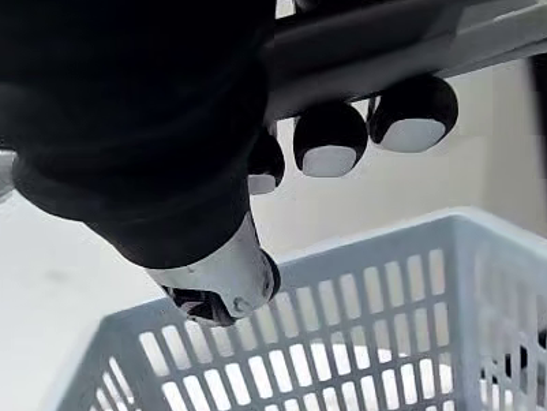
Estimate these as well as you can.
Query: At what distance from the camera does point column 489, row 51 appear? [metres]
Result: 0.093 m
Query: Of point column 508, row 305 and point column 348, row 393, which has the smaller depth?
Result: Point column 508, row 305
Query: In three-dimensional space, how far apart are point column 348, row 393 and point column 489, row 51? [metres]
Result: 0.293 m
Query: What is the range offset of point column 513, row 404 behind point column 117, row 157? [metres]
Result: 0.199 m
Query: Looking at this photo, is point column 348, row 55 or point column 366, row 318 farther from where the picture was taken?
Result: Point column 366, row 318
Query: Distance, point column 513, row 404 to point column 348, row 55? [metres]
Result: 0.272 m
